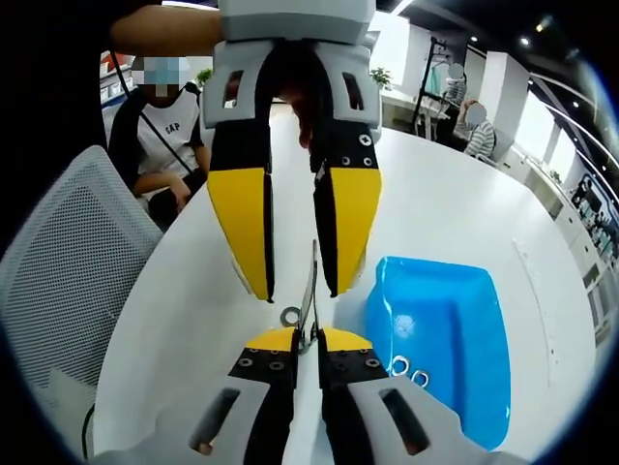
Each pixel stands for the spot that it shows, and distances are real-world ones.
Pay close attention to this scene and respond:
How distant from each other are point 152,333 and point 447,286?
0.911ft

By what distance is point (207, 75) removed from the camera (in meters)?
2.240

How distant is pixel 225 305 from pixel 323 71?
0.606ft

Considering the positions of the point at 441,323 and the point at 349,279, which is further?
the point at 441,323

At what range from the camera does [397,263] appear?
14.3cm

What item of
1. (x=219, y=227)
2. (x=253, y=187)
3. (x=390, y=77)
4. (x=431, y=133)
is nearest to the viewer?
(x=253, y=187)

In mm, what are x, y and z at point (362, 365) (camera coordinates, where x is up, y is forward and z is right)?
(-52, 69, 21)

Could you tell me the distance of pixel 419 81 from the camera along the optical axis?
257.5 centimetres

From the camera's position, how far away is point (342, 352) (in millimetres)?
80

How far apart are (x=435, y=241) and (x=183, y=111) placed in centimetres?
83.3

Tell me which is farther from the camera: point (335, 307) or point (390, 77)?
point (390, 77)

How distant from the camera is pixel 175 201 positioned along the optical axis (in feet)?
1.812

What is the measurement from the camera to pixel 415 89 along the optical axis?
107.22 inches

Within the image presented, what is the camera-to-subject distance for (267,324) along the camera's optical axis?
0.156 meters

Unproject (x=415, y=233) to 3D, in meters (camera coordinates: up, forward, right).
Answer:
(0.004, 0.241, 0.136)

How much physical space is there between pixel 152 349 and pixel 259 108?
20.1 centimetres

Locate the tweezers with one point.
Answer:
(310, 286)

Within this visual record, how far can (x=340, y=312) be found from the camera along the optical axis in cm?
16.8
